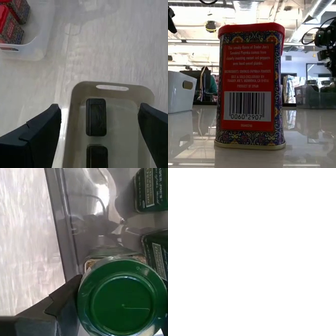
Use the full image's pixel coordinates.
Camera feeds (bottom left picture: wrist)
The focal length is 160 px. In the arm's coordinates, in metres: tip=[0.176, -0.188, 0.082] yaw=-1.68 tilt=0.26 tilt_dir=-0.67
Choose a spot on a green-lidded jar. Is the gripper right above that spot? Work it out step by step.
Green-lidded jar: at (122, 301)
Spot straight below the gripper: (117, 282)
Error right in the image ≈ -0.004 m
Error up in the image ≈ 0.001 m
Image right, in the arm's axes = (cos(yaw), sin(yaw)) = (cos(-1.68), sin(-1.68)) = (-0.109, -0.994)
Image up, in the arm's axes = (-sin(yaw), cos(yaw)) = (0.994, -0.109)
Move = error right × image right + error up × image up = -0.004 × (-0.109, -0.994) + 0.001 × (0.994, -0.109) = (0.001, 0.004) m
Goal = tip + move = (0.176, -0.188) + (0.001, 0.004) = (0.177, -0.184) m
Length of the move = √(0.001² + 0.004²) = 0.004 m
Lined up (within 0.02 m)? 0.004 < 0.02, so yes
